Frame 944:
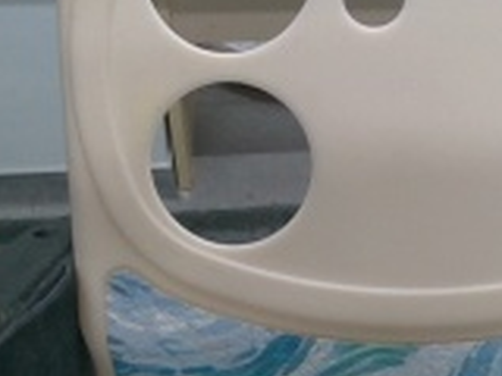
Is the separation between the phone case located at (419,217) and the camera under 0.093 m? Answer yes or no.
yes
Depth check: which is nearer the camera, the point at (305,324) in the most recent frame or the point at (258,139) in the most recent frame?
the point at (305,324) in the most recent frame
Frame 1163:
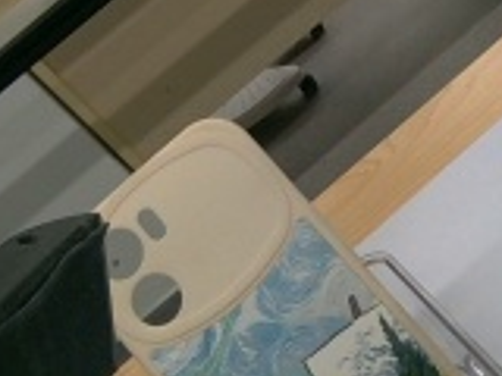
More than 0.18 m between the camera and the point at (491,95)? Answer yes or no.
yes
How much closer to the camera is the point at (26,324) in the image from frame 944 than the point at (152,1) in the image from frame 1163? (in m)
1.263 m
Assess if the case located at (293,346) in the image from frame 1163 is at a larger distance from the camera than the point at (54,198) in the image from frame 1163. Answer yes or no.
no
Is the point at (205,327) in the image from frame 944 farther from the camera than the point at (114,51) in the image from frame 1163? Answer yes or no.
no
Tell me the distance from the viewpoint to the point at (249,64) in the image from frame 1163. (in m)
1.452 m
